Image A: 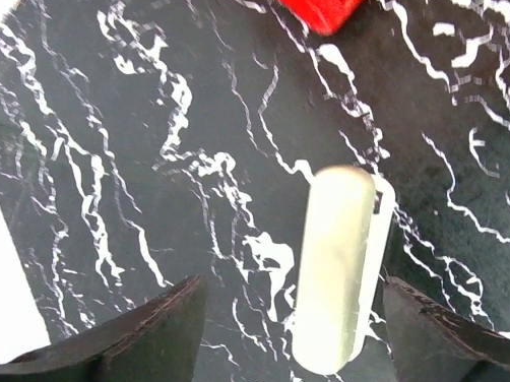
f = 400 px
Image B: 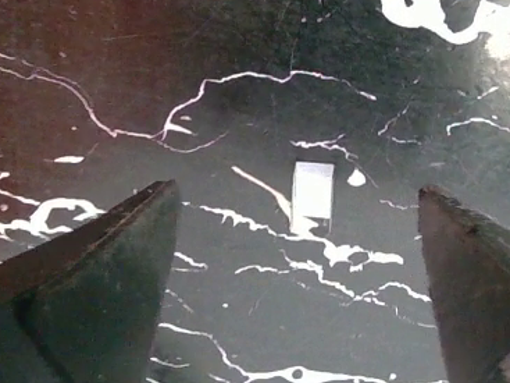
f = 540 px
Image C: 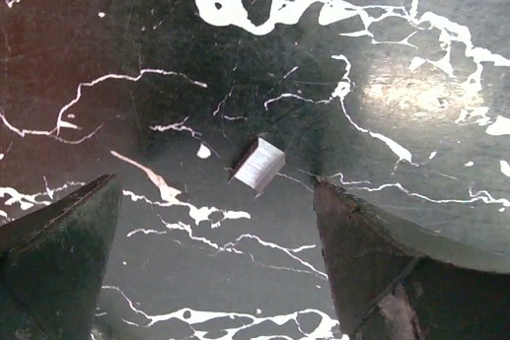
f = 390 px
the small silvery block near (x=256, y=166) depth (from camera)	15.5 centimetres.
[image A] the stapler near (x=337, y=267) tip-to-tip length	10.4 centimetres.
